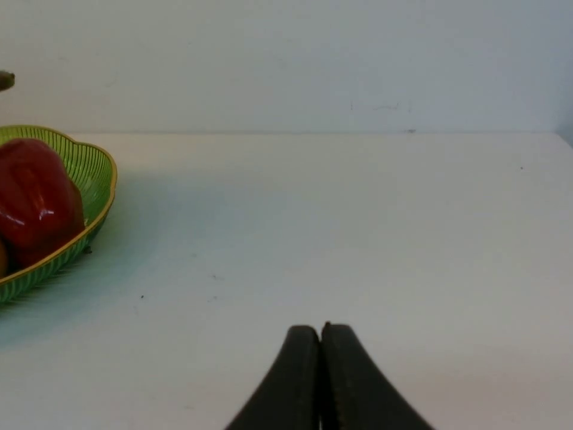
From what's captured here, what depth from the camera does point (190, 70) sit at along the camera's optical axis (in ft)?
1.793

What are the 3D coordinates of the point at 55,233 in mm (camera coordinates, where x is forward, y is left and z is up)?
(364, 153, -13)

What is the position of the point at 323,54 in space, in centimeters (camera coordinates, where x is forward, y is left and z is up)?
(53.6, -3.6, 15.8)

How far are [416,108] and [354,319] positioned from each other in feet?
0.984

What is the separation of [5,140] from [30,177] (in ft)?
0.484

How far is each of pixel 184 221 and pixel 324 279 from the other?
5.21 inches

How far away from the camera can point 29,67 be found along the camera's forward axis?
547mm

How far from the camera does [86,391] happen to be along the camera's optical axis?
0.301m

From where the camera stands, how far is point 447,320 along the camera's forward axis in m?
0.344

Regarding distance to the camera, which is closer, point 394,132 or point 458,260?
point 458,260

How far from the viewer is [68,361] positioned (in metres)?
0.319

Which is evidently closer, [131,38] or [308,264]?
[308,264]

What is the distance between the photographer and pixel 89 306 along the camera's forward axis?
358 millimetres

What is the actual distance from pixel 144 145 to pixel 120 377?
0.301 m

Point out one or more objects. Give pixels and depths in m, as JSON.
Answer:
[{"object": "plate", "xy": [89, 173], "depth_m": 0.460}, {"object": "white table", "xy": [358, 227], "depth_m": 0.432}]

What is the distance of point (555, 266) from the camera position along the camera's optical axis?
15.33 inches

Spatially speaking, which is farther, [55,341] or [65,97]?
[65,97]

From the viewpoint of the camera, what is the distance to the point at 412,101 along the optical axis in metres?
0.563
